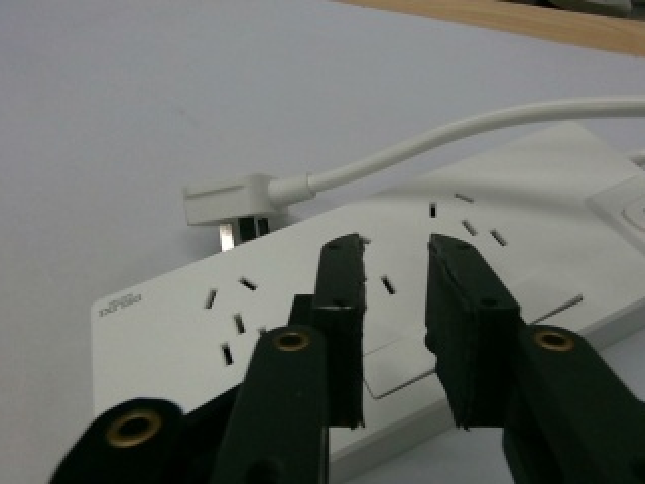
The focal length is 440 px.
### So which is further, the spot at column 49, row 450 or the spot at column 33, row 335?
As for the spot at column 49, row 450 and the spot at column 33, row 335, the farther away is the spot at column 33, row 335.

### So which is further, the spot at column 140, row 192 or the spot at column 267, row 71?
As for the spot at column 140, row 192 and the spot at column 267, row 71, the farther away is the spot at column 267, row 71.

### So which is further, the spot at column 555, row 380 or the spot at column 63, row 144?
As for the spot at column 555, row 380 and the spot at column 63, row 144, the farther away is the spot at column 63, row 144.

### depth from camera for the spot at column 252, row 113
The depth of the spot at column 252, row 113 is 271 millimetres.

